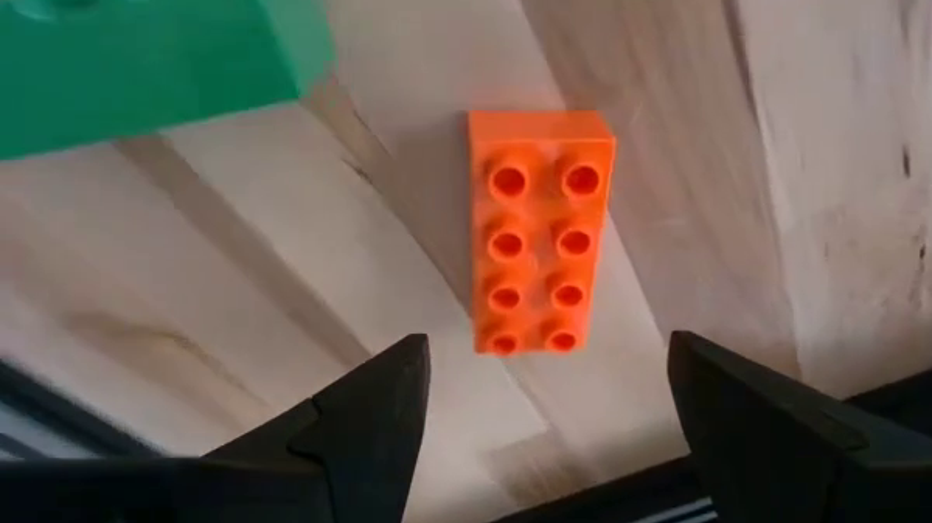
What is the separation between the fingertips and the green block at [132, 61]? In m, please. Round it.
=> 0.09m.
